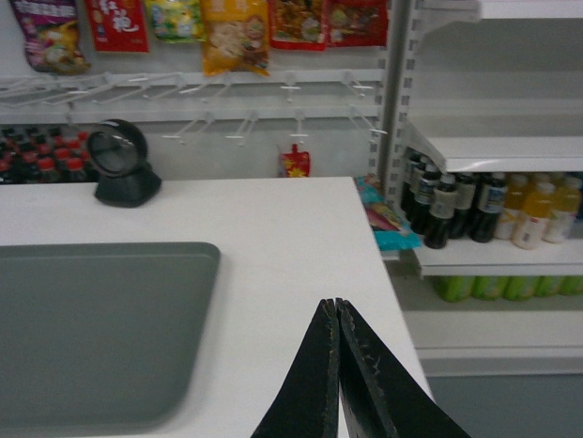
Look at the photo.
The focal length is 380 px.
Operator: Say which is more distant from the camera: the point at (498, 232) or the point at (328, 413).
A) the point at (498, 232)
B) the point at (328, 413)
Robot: A
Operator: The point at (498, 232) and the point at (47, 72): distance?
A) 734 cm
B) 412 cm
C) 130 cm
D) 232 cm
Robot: C
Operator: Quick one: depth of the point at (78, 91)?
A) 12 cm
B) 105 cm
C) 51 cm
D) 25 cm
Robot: B
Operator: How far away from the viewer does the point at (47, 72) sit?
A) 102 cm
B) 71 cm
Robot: A
